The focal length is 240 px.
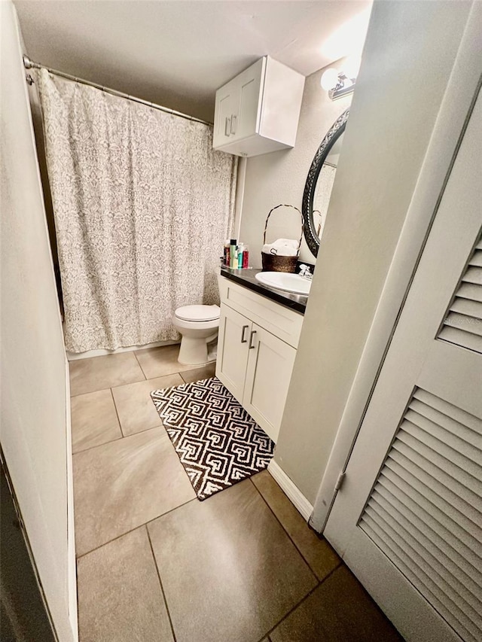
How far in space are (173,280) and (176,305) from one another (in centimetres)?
24

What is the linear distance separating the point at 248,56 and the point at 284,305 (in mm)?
1435

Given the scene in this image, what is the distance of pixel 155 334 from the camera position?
221cm

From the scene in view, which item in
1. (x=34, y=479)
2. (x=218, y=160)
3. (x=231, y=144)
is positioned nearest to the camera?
(x=34, y=479)

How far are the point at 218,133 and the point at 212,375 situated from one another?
5.94 feet

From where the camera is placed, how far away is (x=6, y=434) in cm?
33

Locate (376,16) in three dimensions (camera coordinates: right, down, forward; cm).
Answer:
(36, -81, 64)

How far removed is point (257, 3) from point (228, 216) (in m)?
1.26

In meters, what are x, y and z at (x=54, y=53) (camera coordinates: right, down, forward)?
(-1.12, -1.61, 1.45)

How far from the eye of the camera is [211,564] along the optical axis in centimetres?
88

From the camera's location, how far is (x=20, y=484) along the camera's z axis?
363mm

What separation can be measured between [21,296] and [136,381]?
1.36 m

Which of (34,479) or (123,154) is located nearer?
(34,479)

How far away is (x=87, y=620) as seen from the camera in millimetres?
727

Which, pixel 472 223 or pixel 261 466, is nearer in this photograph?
pixel 472 223

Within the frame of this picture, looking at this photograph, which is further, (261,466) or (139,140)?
(139,140)

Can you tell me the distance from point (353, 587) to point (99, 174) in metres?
2.49

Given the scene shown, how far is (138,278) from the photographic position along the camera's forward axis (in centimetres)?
197

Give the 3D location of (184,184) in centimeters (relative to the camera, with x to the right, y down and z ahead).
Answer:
(-45, -110, 193)

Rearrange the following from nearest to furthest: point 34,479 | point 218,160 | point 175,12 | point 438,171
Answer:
point 34,479 < point 438,171 < point 175,12 < point 218,160

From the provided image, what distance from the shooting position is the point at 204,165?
1.97 meters

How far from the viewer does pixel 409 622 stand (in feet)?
2.37

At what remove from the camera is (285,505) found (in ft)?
3.57
